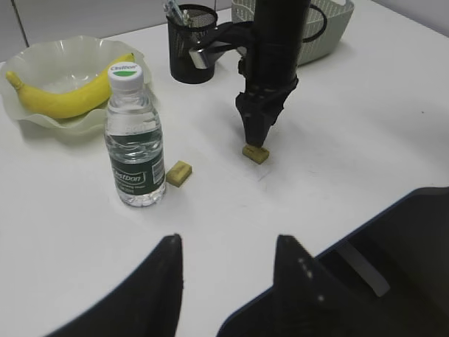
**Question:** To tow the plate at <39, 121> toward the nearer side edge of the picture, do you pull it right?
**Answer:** no

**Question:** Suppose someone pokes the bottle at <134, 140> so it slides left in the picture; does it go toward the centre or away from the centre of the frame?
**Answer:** away from the centre

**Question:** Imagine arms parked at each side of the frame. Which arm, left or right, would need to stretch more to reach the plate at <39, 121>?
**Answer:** right

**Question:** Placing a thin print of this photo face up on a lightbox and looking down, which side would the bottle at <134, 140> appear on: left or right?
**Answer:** left

